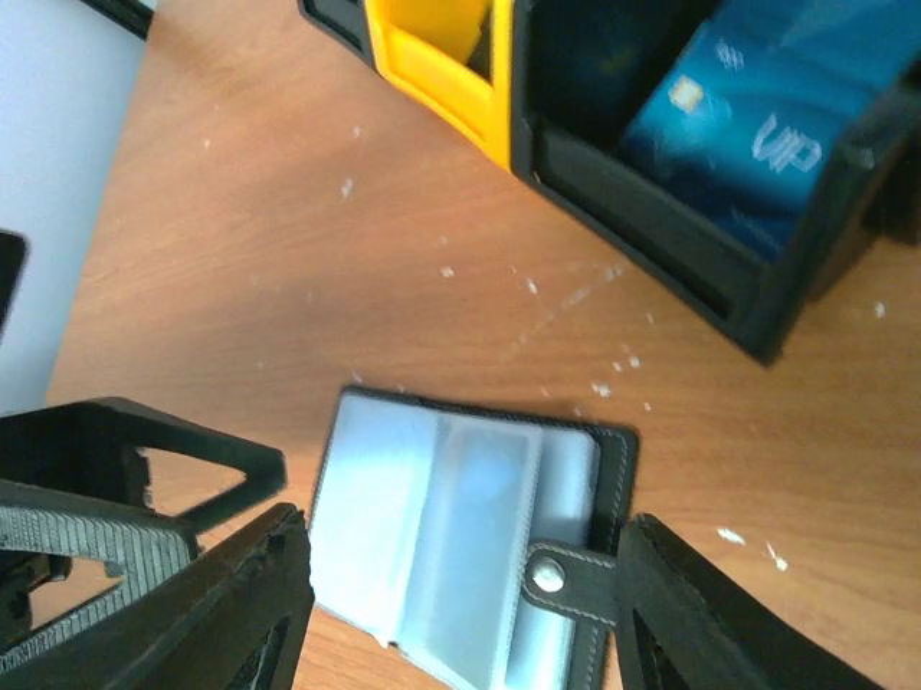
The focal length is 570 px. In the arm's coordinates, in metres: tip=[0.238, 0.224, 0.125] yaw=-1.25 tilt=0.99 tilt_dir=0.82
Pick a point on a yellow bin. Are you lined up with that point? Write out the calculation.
Yellow bin: pixel (407, 42)
Spot straight below the gripper: (678, 536)
Gap right in the picture ≈ -0.078 m
Gap up in the picture ≈ 0.217 m
Picture right, in the arm's axes = (cos(yaw), sin(yaw)) = (cos(-1.25), sin(-1.25)) = (0.315, -0.949)
Picture up, in the arm's axes = (-sin(yaw), cos(yaw)) = (0.949, 0.315)
Move = gap right × picture right + gap up × picture up = -0.078 × (0.315, -0.949) + 0.217 × (0.949, 0.315) = (0.181, 0.142) m
Goal = tip + move = (0.238, 0.224) + (0.181, 0.142) = (0.419, 0.366) m
Distance to move = √(0.181² + 0.142²) = 0.230 m
Lined up (within 0.02 m)? 0.230 ≥ 0.02, so no
